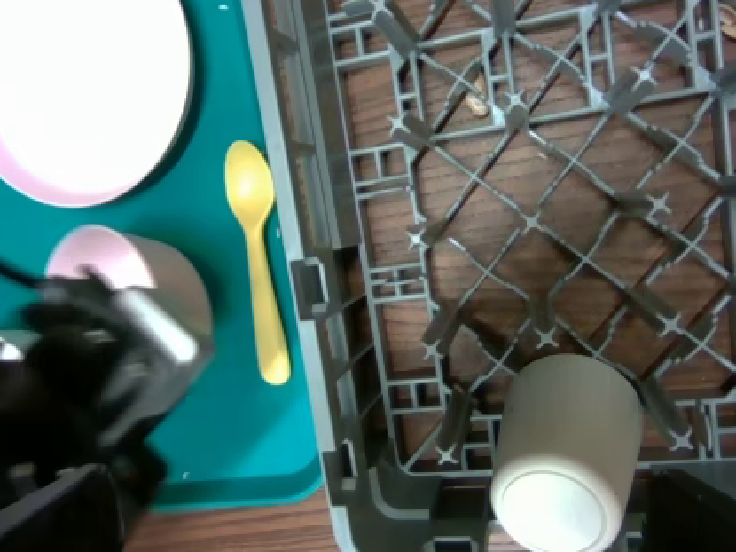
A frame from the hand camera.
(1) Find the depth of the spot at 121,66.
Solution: about 38.9 cm
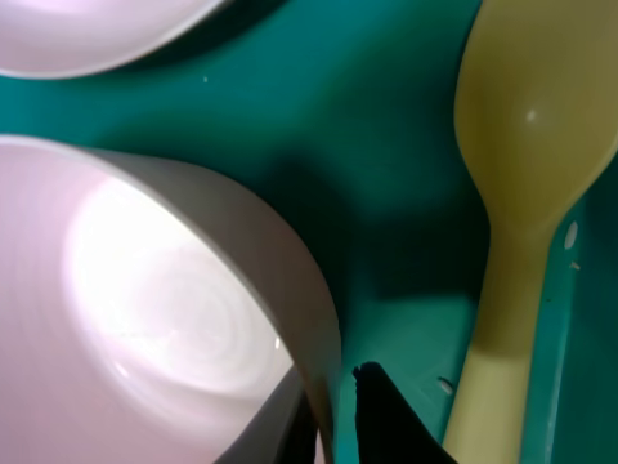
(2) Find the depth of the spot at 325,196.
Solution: about 11.2 cm
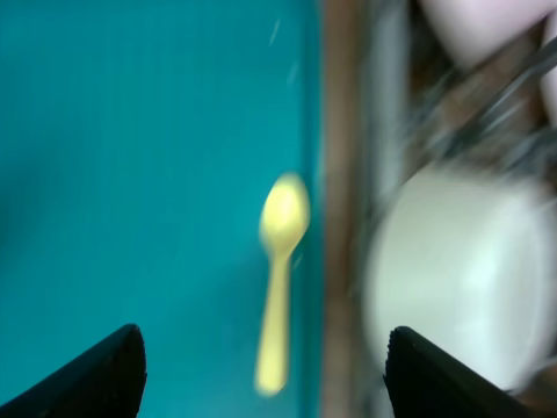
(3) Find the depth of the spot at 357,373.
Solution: about 26.6 cm
